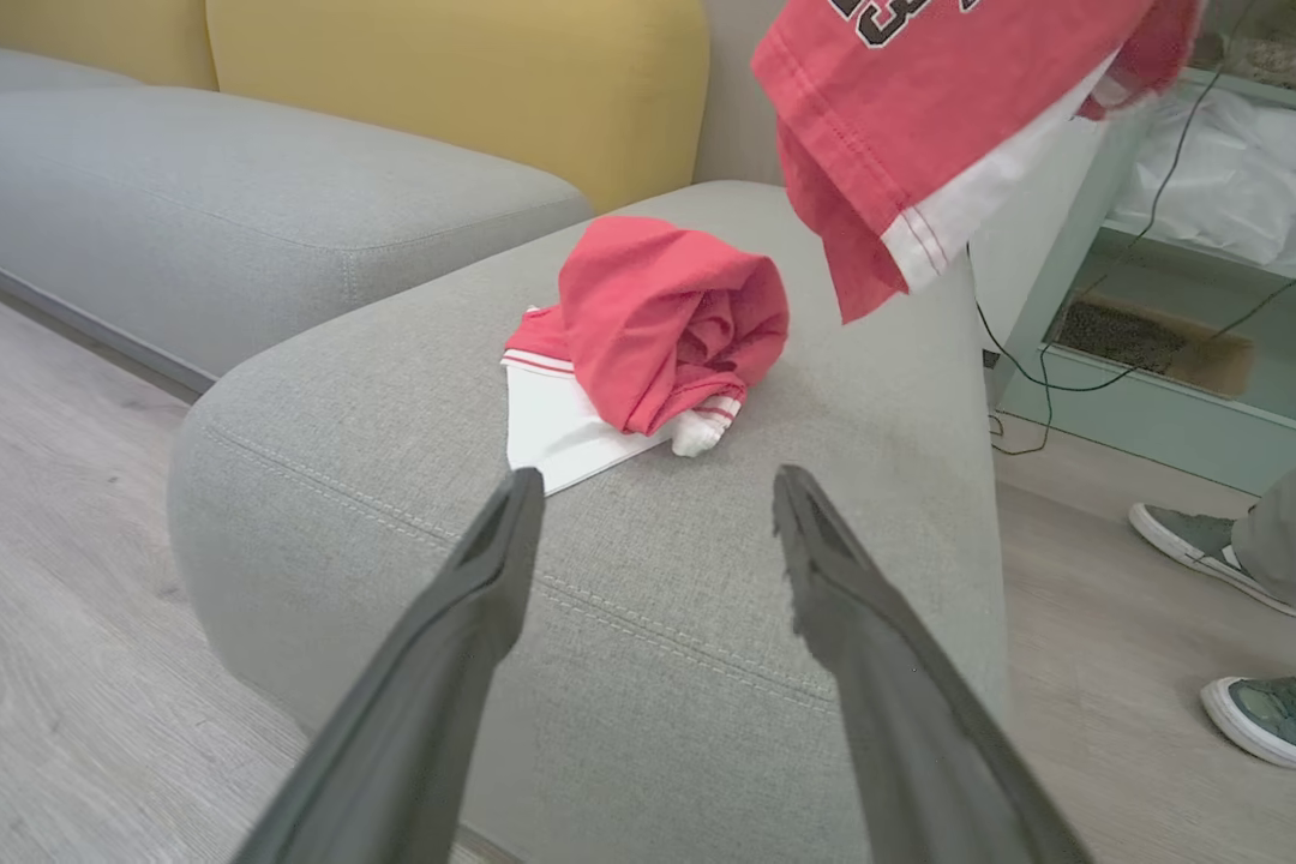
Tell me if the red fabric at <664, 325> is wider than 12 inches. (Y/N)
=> N.
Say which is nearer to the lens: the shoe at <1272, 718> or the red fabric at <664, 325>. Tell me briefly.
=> The red fabric is closer.
